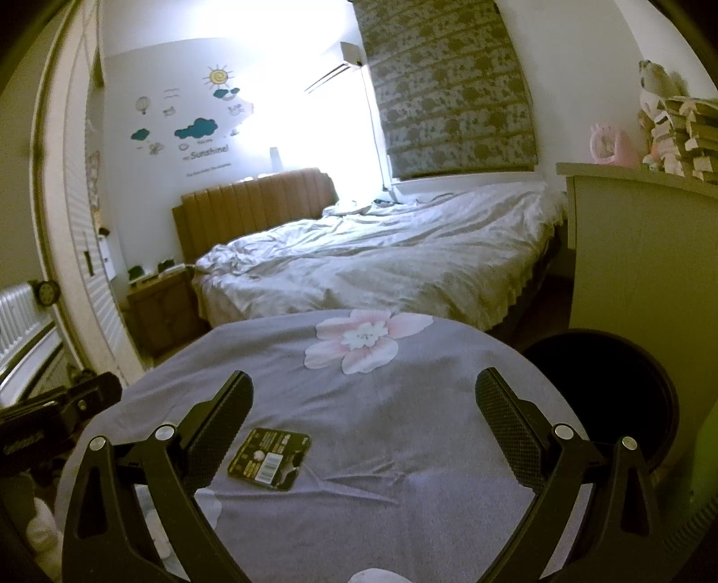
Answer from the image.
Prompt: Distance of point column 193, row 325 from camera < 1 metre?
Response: no

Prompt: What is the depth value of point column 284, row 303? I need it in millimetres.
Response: 695

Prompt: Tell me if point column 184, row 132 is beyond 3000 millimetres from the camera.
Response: no

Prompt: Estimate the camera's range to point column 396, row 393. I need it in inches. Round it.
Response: 10

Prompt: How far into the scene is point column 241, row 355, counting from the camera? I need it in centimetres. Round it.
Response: 37

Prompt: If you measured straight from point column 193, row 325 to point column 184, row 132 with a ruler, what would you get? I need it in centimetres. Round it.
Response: 170

